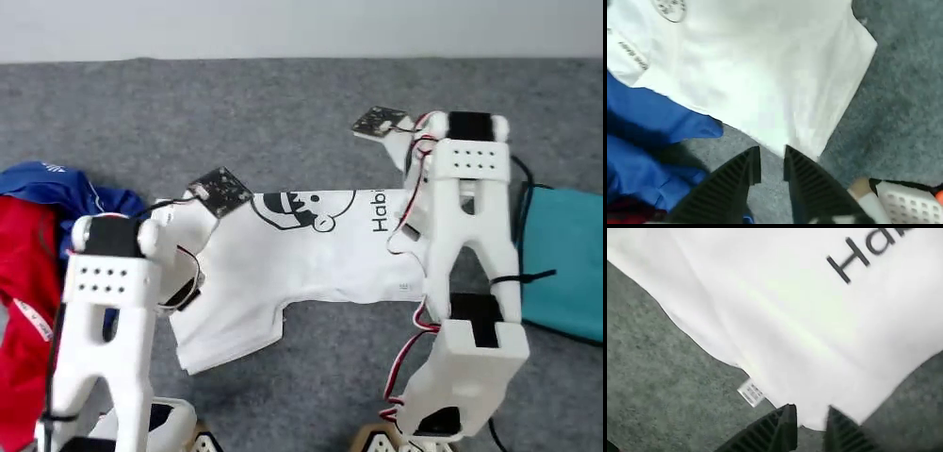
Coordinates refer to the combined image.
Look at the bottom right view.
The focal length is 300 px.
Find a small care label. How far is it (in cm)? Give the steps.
Position in the image: (752, 393)
Edge pixels: (743, 383), (759, 403)
Size in the image = sqrt((759 - 743)^2 + (403 - 383)^2) = 26 px
Actual size: about 1.9 cm
Depth = focal length * actual size / size in the image = 300 * 1.9 / 26 = 21.9 cm
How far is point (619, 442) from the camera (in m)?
0.237
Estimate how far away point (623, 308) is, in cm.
18.9
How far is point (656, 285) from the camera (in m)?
0.180
